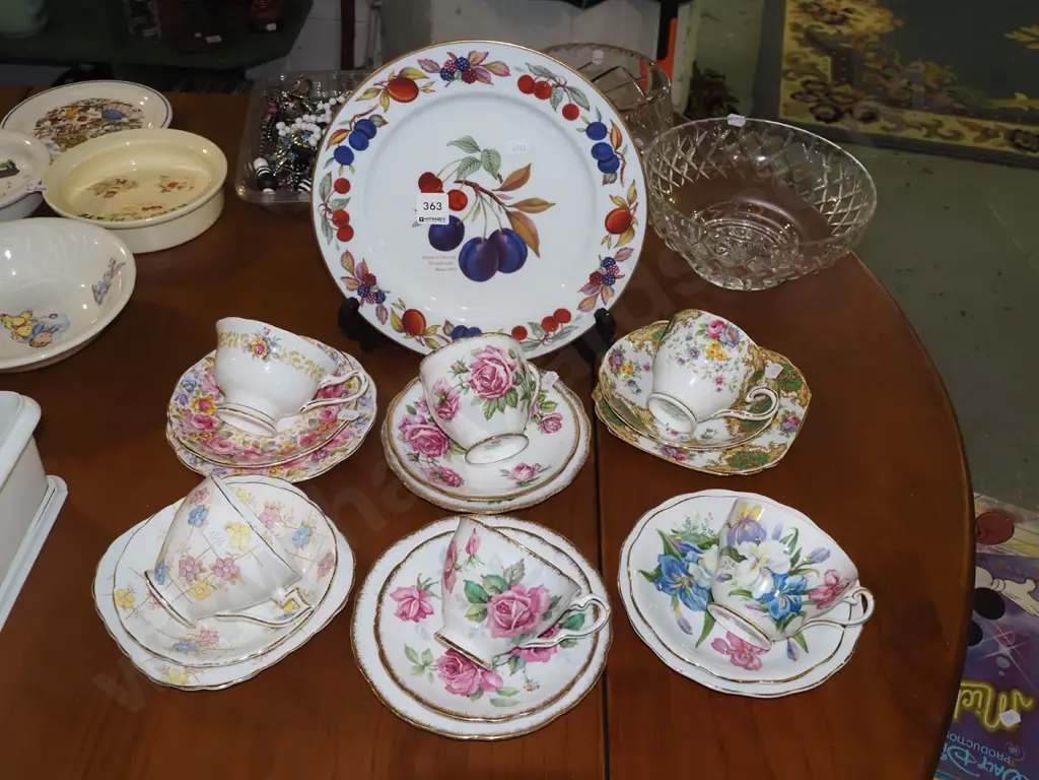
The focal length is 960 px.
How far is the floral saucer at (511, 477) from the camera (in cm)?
73.1
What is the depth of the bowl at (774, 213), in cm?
91.1
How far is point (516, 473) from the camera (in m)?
0.719
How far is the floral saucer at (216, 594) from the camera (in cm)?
62.8
